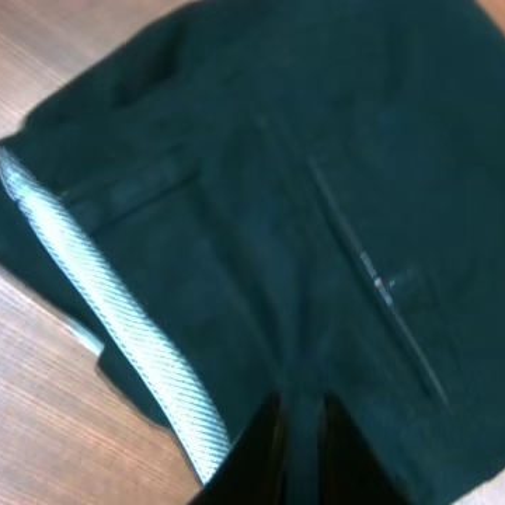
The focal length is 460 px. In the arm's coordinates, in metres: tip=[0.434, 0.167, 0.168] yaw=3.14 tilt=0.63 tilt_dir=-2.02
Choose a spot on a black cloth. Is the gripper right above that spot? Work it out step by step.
Black cloth: at (390, 211)
Where the gripper would land: (220, 346)
Offset right in the image ≈ 0.107 m
Offset up in the image ≈ 0.081 m
Image right, in the arm's axes = (cos(yaw), sin(yaw)) = (cos(3.14), sin(3.14)) = (-1.000, 0.002)
Image up, in the arm's axes = (-sin(yaw), cos(yaw)) = (-0.002, -1.000)
Move = offset right · image right + offset up · image up = 0.107 · (-1.000, 0.002) + 0.081 · (-0.002, -1.000) = (-0.107, -0.081) m
New position = tip + move = (0.434, 0.167) + (-0.107, -0.081) = (0.327, 0.086) m
Distance to move = √((-0.107)² + (-0.081)²) = 0.134 m
Lined up (within 0.02 m)? 0.134 ≥ 0.02, so no
